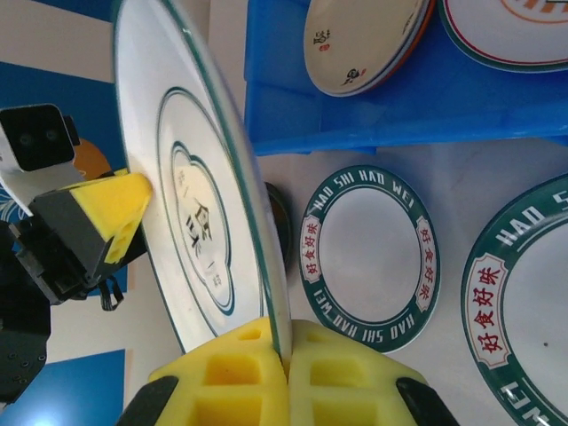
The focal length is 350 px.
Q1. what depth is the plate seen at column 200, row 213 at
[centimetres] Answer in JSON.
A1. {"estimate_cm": 14.7}

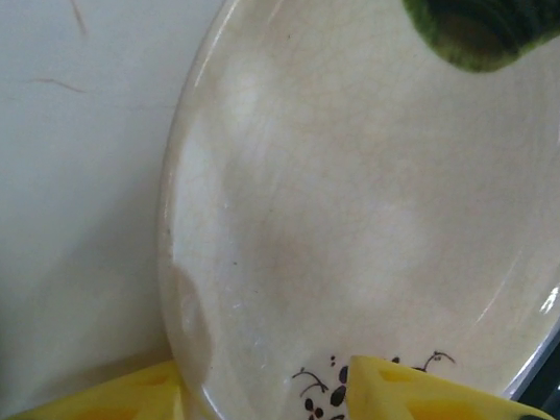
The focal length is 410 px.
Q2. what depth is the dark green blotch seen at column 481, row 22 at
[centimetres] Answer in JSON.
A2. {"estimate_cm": 9.8}

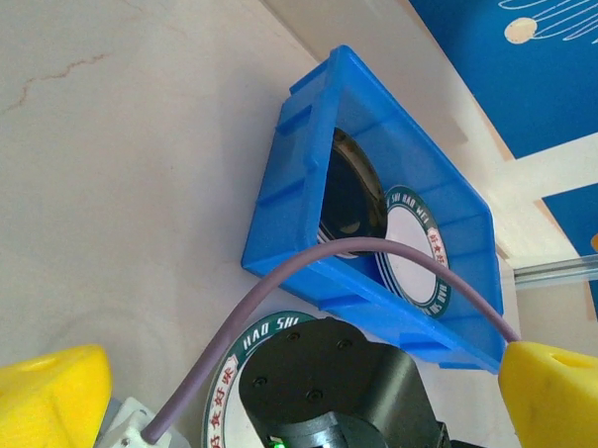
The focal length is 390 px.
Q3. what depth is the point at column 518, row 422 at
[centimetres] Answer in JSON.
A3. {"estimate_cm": 8.8}

